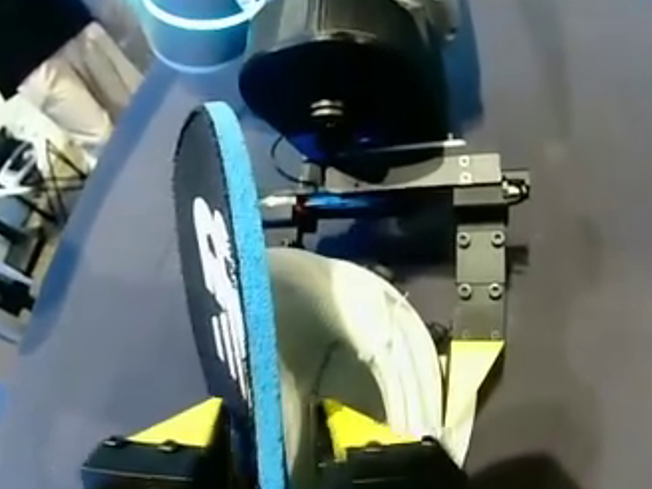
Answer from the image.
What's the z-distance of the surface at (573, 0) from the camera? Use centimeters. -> 27.4
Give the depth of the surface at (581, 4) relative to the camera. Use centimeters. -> 26.9
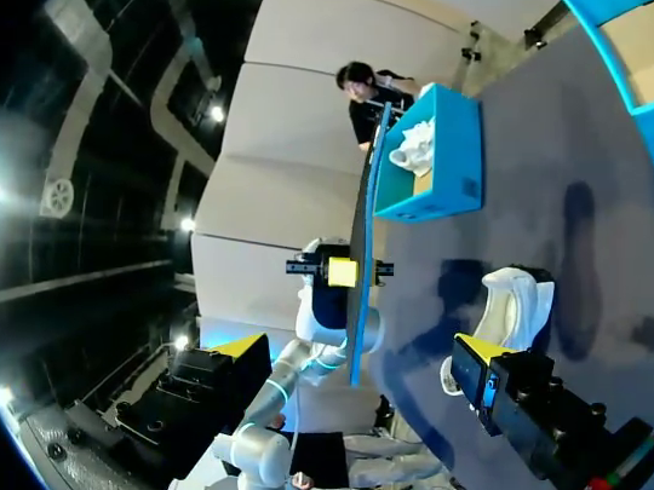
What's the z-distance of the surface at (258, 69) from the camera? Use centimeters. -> 168.2
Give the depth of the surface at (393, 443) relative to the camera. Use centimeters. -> 112.8
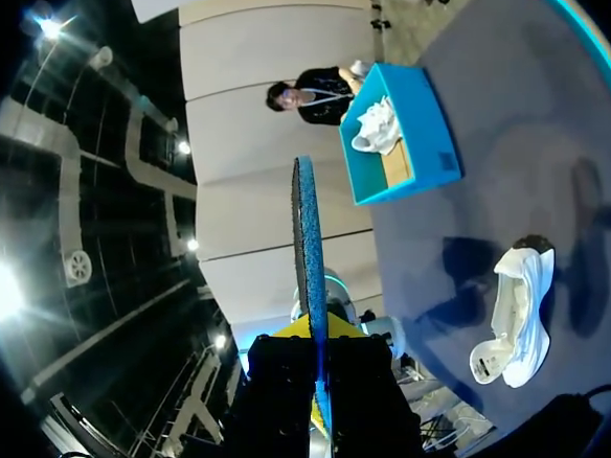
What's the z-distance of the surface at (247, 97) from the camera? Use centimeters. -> 164.3
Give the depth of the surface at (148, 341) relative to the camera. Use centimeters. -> 321.7
